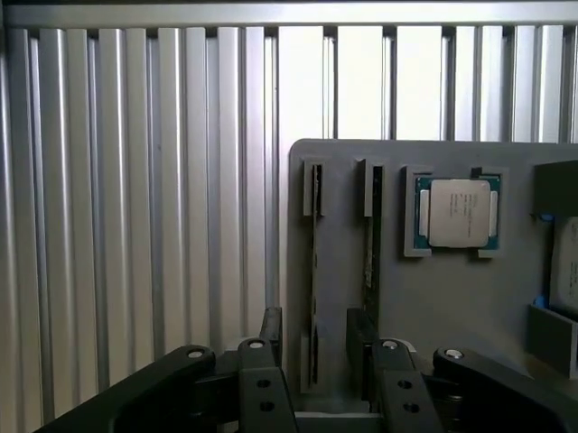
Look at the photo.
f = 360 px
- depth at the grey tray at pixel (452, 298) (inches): 9.4
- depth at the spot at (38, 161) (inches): 9.8
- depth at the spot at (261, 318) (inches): 9.7
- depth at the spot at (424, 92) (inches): 9.5
